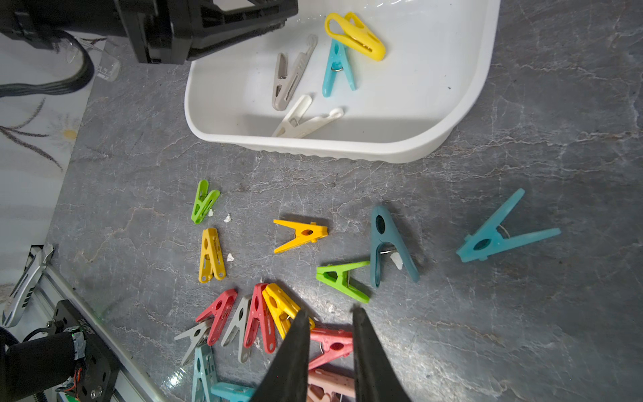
**Question:** From the camera, how far is pixel (460, 114) (cm)? A rough figure will do.
**Answer:** Around 11 centimetres.

**Question:** From the camera, how far is pixel (128, 159) (cm)? A rough figure will do.
**Answer:** Around 38 centimetres.

**Question:** From the camera, how far is pixel (144, 75) (cm)? A rough figure will do.
**Answer:** Around 39 centimetres.

**Question:** From the camera, how far is pixel (105, 240) (cm)? A rough figure will do.
**Answer:** Around 37 centimetres.

**Question:** From the camera, how far is pixel (307, 198) (cm)? A rough figure will do.
**Answer:** Around 22 centimetres.

